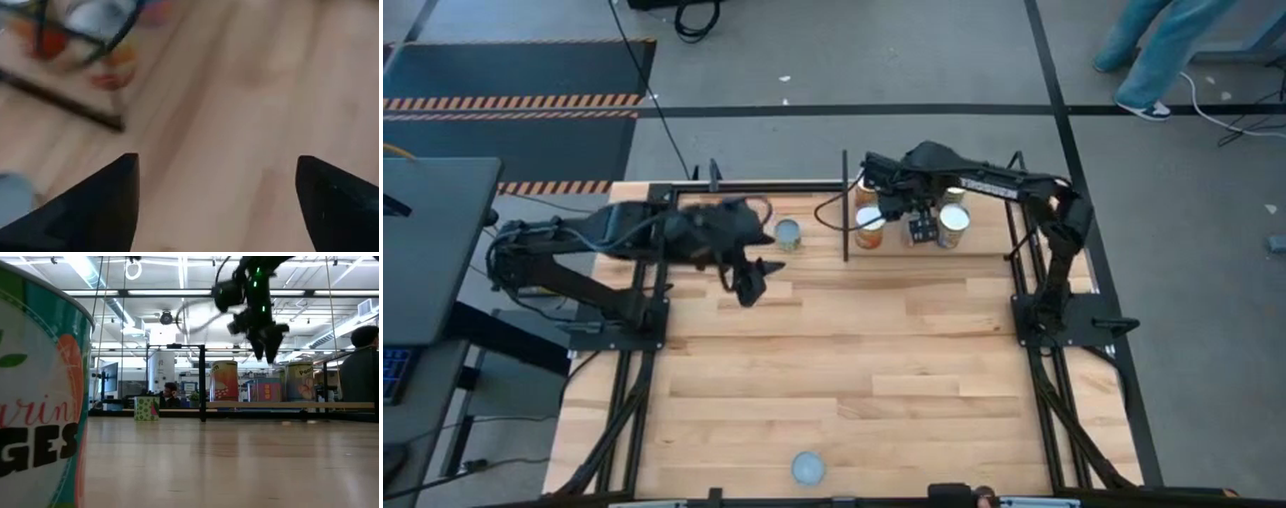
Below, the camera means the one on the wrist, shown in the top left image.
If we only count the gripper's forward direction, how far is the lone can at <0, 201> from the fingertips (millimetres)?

~215 millimetres.

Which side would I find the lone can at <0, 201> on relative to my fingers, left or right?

Left.

